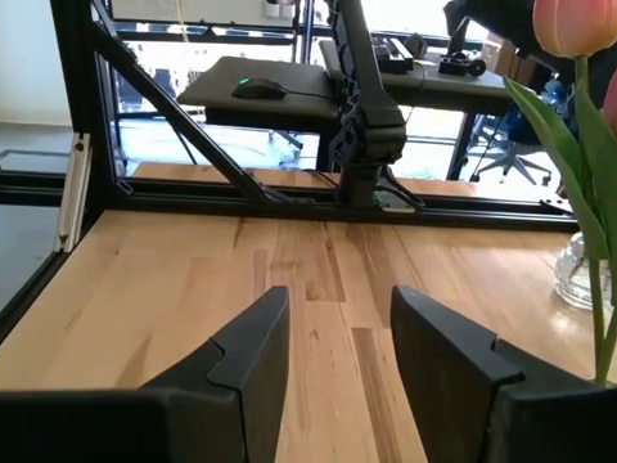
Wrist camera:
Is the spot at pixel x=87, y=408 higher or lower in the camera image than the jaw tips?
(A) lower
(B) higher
A
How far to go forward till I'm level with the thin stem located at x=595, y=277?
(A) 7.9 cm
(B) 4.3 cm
A
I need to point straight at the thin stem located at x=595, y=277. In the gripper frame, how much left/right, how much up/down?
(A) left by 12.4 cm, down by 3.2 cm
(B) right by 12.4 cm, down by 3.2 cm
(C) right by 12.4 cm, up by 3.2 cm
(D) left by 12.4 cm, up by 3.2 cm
B
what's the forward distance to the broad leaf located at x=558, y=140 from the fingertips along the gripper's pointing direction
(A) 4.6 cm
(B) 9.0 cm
B
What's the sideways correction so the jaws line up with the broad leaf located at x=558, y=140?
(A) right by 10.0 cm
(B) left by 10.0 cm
A
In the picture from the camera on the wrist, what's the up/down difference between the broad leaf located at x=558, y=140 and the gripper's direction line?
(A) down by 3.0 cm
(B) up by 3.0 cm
B
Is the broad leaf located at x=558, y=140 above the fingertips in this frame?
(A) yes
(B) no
A
